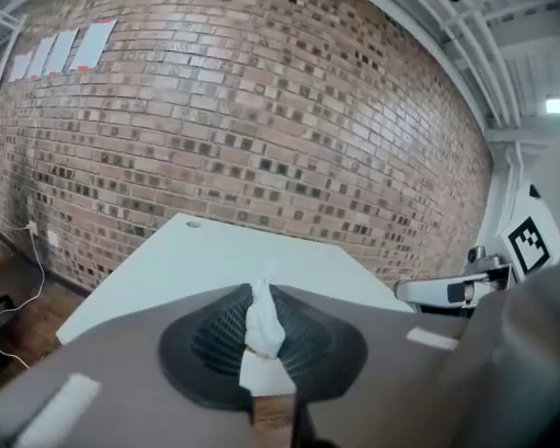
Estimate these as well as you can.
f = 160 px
Q1. the depth at the crumpled white tissue located at column 263, row 326?
A1. The camera sees the crumpled white tissue located at column 263, row 326 at a depth of 0.098 meters.

Q2. Need the farther of pixel column 316, row 95 and pixel column 378, row 200 from the camera.
A2. Ranking pixel column 316, row 95 and pixel column 378, row 200 by depth, the farther comes out as pixel column 378, row 200.

Q3. Given pixel column 357, row 267 and pixel column 175, row 183, return the one closer to the camera.
A3. In the depth comparison of pixel column 357, row 267 and pixel column 175, row 183, the closer one is pixel column 175, row 183.

Q4. Tell me the distance between the crumpled white tissue located at column 263, row 326 and pixel column 361, row 225.
A4. The estimated distance from pixel column 361, row 225 to the crumpled white tissue located at column 263, row 326 is 0.930 meters.

Q5. From this vantage point, how far off is pixel column 361, row 225?
A5. The camera is separated from pixel column 361, row 225 by 0.902 meters.

